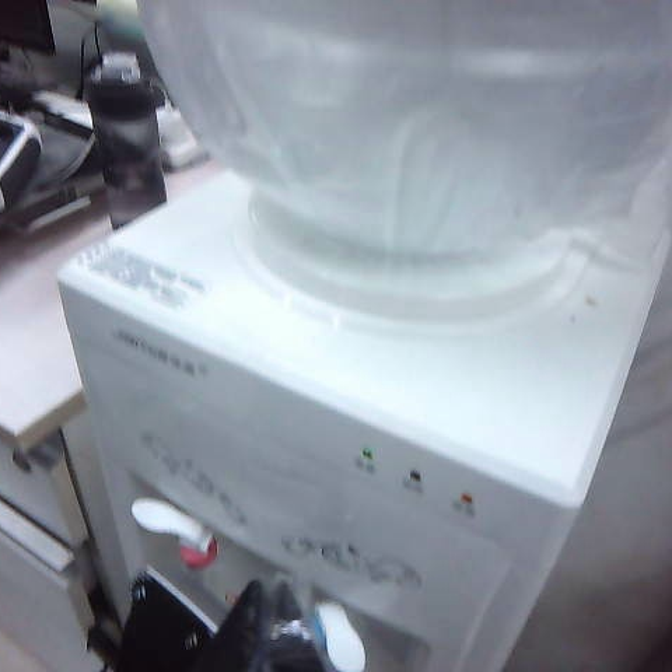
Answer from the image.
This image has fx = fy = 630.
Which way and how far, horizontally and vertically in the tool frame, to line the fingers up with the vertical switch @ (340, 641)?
right 0.6 in, then down 10.1 in
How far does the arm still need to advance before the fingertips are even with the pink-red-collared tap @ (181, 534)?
approximately 8.9 in
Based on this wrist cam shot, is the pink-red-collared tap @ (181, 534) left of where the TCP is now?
yes
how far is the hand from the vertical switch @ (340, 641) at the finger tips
approximately 11.8 in
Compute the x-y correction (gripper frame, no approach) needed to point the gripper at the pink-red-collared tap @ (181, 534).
left 3.5 in, then down 9.9 in
